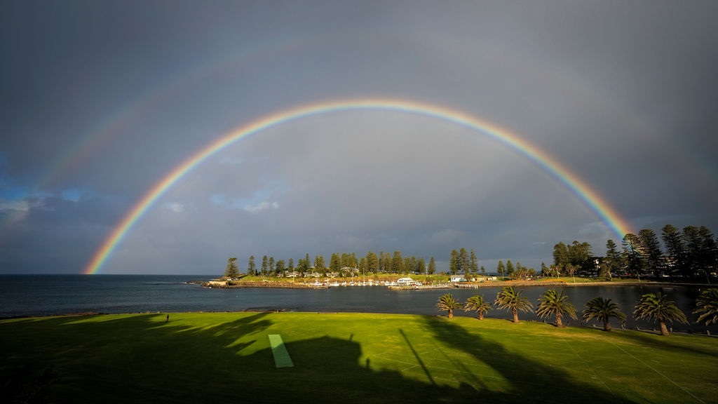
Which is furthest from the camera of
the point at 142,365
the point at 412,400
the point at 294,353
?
the point at 294,353

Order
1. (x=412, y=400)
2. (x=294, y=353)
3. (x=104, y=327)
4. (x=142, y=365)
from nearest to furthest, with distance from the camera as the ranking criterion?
1. (x=412, y=400)
2. (x=142, y=365)
3. (x=294, y=353)
4. (x=104, y=327)

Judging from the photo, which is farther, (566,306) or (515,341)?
(566,306)

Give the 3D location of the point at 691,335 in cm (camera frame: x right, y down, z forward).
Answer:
(4151, 1670, 4319)

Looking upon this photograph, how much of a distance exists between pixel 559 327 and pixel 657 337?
35.1 ft

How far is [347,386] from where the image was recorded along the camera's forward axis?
2525cm

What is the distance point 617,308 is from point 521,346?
19497mm

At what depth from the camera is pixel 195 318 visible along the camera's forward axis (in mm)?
58906

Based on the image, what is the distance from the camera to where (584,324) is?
6938 cm

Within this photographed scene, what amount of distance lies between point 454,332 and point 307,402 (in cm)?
3022

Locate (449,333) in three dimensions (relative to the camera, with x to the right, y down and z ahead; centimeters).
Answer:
(1200, 1738, 4566)

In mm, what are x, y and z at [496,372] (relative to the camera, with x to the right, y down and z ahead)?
(11433, 14182, 28812)

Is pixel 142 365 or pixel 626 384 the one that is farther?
pixel 142 365

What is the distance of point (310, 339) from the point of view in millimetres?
42094

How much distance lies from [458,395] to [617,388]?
1174 centimetres

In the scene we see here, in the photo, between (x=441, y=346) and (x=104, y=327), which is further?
(x=104, y=327)

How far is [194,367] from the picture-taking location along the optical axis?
2998cm

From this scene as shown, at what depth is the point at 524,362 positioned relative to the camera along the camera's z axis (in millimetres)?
31750

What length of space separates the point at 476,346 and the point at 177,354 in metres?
31.3

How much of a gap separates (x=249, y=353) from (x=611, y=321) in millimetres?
81651

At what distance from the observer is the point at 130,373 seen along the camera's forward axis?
27.2 metres

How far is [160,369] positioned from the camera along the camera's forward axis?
28.8m

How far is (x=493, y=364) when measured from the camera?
31.1m
